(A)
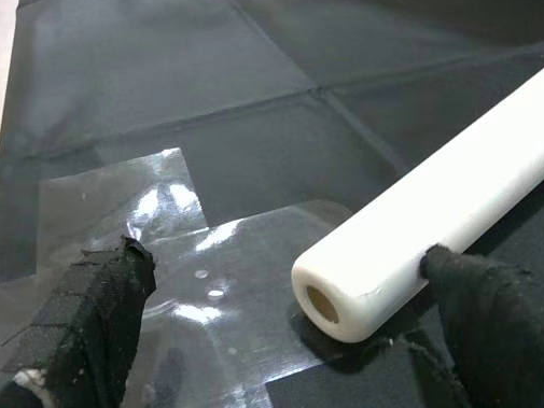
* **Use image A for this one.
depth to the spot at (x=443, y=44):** 279 millimetres
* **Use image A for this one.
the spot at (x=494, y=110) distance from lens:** 155 millimetres
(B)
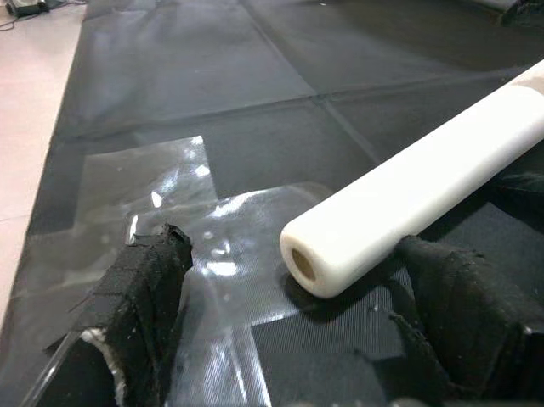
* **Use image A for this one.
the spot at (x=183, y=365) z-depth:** 123 millimetres
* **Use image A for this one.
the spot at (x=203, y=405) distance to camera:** 114 millimetres
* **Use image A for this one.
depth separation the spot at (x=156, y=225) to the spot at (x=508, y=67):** 78 millimetres
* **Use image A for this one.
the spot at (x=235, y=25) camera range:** 319 millimetres
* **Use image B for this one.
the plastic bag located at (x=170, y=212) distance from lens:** 162 millimetres
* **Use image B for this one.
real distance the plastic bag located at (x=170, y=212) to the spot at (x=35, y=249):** 56 millimetres
